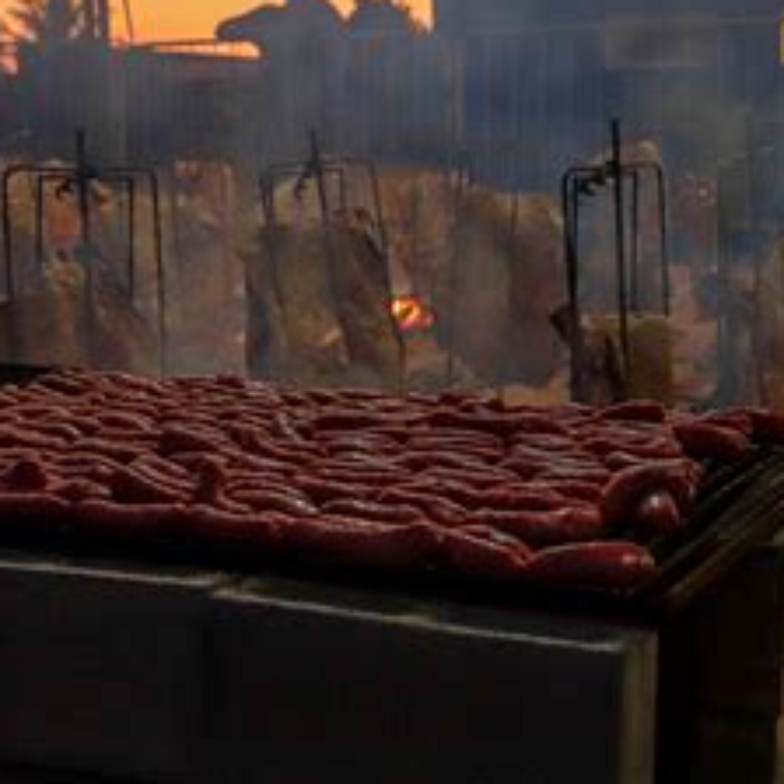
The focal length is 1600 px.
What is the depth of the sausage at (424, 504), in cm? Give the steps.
Edge pixels: (379, 499), (470, 509)
Physical span: about 19.2 cm
Span in the image = sqrt((470 - 379)^2 + (509 - 499)^2) = 92 px
Distance from the camera = focal length * physical span / span in the image = 1600 * 19.2 / 92 = 333.9 cm
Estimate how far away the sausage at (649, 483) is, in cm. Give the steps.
Edge pixels: (600, 492), (692, 492)
Physical span: about 19.4 cm
Span in the image = 692 - 600 = 92 px
Distance from the camera = focal length * physical span / span in the image = 1600 * 19.4 / 92 = 337.4 cm
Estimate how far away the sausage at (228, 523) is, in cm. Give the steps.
Edge pixels: (185, 518), (283, 531)
Physical span: about 19.6 cm
Span in the image = sqrt((283 - 185)^2 + (531 - 518)^2) = 99 px
Distance from the camera = focal length * physical span / span in the image = 1600 * 19.6 / 99 = 316.8 cm
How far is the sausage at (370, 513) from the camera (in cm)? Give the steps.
Edge pixels: (325, 507), (428, 517)
Physical span: about 21.1 cm
Span in the image = sqrt((428 - 325)^2 + (517 - 507)^2) = 103 px
Distance from the camera = focal length * physical span / span in the image = 1600 * 21.1 / 103 = 327.8 cm
